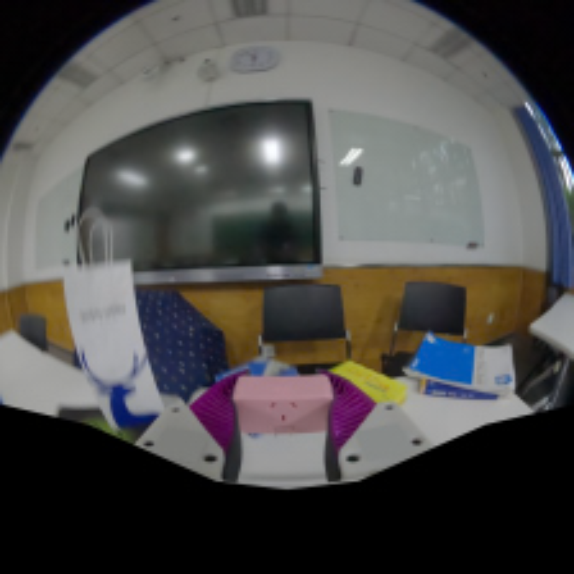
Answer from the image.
Input: What's the z-distance of point column 208, row 347 from the camera?
Output: Approximately 106.1 centimeters.
Input: What's the z-distance of point column 465, row 380 from the camera?
Output: Approximately 32.9 centimeters.
Input: What's the z-distance of point column 147, row 242 from the camera?
Output: Approximately 120.9 centimeters.
Input: What's the z-distance of point column 157, row 129 from the camera?
Output: Approximately 105.5 centimeters.
